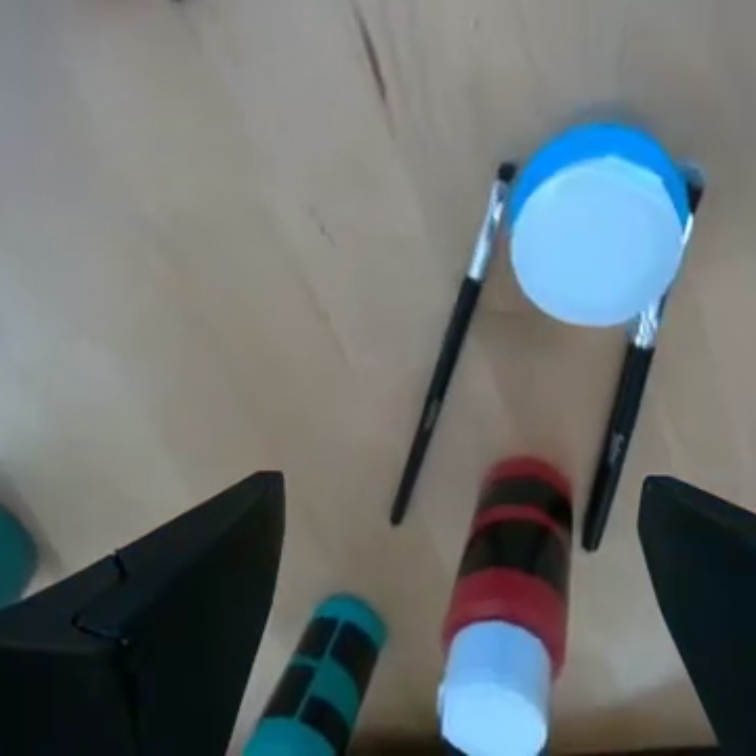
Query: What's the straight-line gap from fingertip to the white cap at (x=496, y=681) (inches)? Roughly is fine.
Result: 3 inches.
